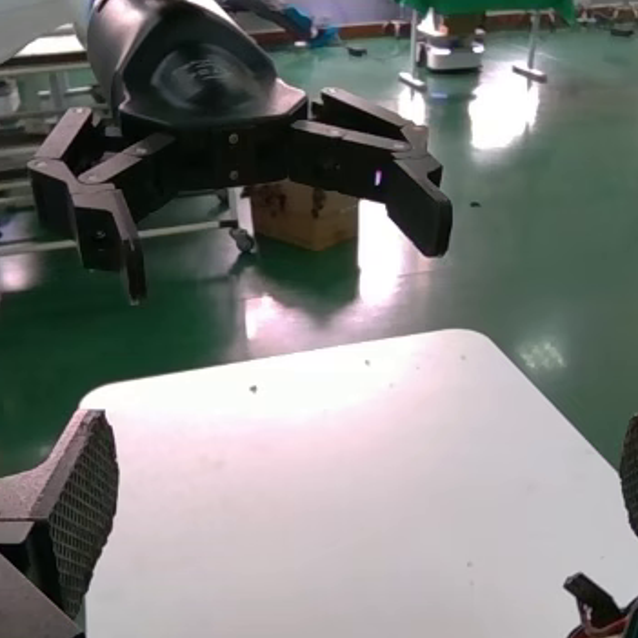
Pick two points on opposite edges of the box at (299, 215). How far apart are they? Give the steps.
Physical span ≈ 41.4 cm
Opposite edges: (252, 204), (356, 229)
Span in the image = √((356 - 252)² + (229 - 204)²) = 107 px
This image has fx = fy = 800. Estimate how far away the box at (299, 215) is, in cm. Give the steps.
Distance from the camera = focal length · physical span / span in the image = 800 · 41.4 / 107 = 309.5 cm
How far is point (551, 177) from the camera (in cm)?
338.3
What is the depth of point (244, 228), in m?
3.05
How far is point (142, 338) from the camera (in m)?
2.38
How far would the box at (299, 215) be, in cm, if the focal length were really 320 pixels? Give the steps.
Distance from the camera = focal length · physical span / span in the image = 320 · 41.4 / 107 = 123.8 cm
